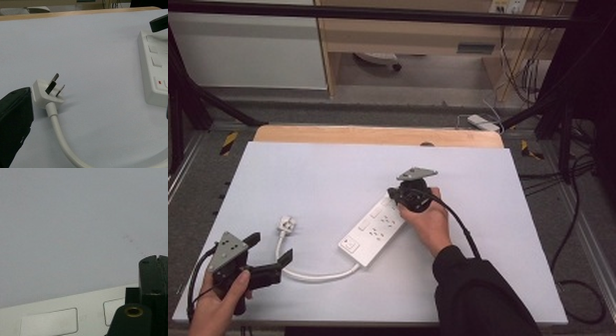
The z-distance from the camera to the spot at <143, 202> is 20.1 centimeters.
The z-distance from the camera to the power strip at <46, 325> is 12.3 centimeters.
The z-distance from the camera to the spot at <57, 249> is 18.9 centimeters.
The z-distance from the camera to the spot at <106, 319> is 11.6 centimeters.
The z-distance from the camera to the spot at <153, 298> is 7.1 centimeters.
The z-distance from the camera to the spot at <120, 327> is 6.3 centimeters.
